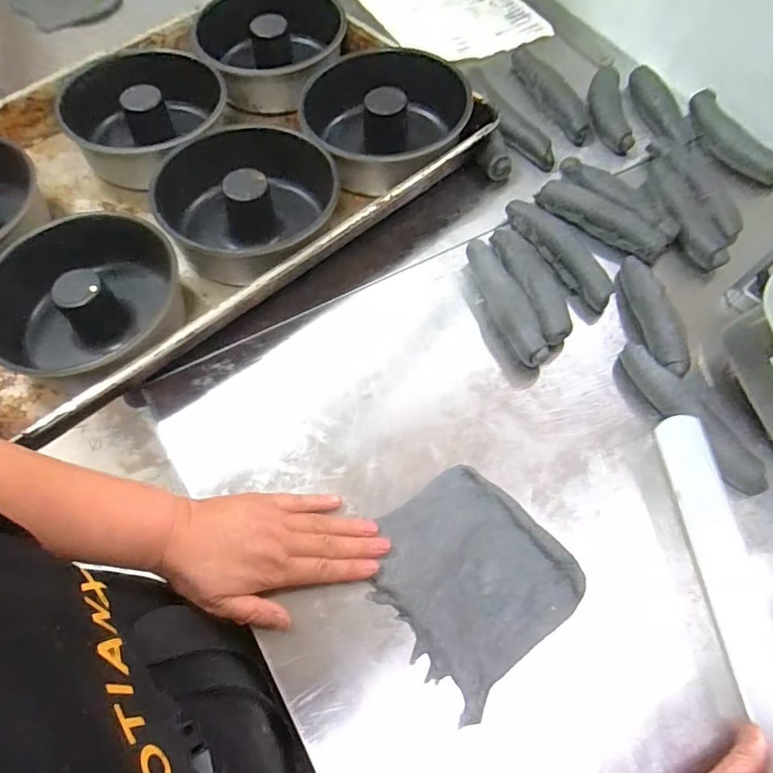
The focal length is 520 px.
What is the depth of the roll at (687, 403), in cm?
42.8
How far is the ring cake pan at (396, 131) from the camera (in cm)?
55.0
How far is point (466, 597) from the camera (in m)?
0.39
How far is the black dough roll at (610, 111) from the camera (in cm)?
59.5
